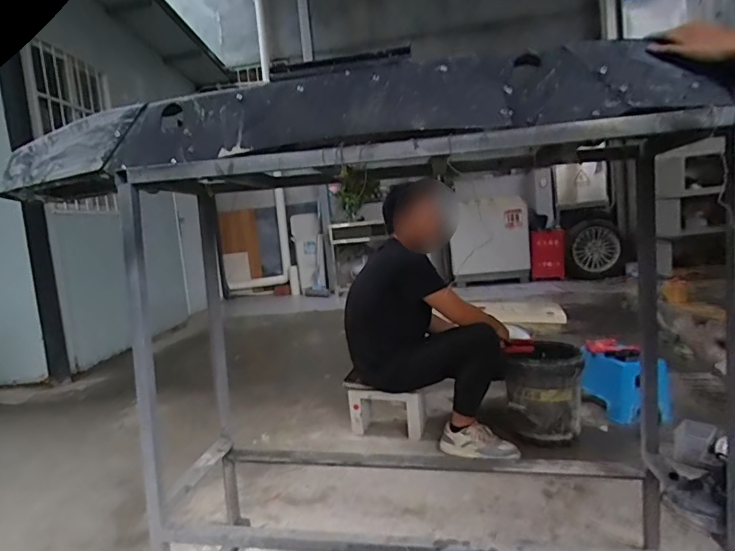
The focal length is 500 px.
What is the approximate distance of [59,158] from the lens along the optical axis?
3.588 ft

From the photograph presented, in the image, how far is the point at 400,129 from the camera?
1.018 meters

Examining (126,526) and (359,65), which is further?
(126,526)

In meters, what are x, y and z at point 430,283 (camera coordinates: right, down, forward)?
(0.217, 0.029, 1.778)

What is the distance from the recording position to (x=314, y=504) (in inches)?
62.21

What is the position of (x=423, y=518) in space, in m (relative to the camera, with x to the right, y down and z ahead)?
(0.156, 0.695, 1.445)

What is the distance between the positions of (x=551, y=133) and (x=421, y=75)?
0.946ft

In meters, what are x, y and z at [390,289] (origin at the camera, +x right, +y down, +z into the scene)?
(0.080, 0.051, 1.805)

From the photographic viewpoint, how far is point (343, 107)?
1.060 m

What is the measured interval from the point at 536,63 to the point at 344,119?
0.389 metres

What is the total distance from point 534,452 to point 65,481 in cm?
173.7

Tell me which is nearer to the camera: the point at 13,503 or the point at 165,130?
the point at 165,130

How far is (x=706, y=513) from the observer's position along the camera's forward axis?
36.59 inches

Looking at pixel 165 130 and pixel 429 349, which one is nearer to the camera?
pixel 165 130

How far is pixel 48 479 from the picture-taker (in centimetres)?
176.9

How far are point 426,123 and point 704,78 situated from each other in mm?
472

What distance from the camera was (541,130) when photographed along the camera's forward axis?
0.879 m

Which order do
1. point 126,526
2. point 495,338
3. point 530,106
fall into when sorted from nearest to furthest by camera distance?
point 530,106 → point 126,526 → point 495,338

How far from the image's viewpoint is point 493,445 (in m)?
1.767

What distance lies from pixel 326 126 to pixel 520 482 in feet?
4.058

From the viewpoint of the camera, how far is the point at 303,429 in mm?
2117

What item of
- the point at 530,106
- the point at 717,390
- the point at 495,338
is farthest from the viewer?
the point at 717,390

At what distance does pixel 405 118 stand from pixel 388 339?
1.030 metres
